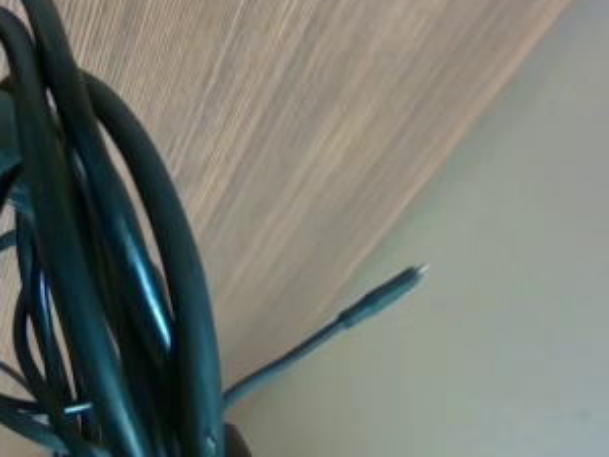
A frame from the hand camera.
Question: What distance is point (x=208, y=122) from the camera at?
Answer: Around 0.318 m.

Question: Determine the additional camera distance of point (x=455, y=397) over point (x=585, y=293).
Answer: Around 0.090 m.

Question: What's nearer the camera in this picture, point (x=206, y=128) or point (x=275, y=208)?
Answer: Point (x=206, y=128).

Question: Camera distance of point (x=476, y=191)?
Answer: Around 0.545 m.

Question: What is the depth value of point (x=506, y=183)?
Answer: Around 0.527 m.

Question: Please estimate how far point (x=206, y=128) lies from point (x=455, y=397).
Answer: Around 0.382 m.

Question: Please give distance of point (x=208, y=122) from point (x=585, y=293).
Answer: Around 0.324 m.

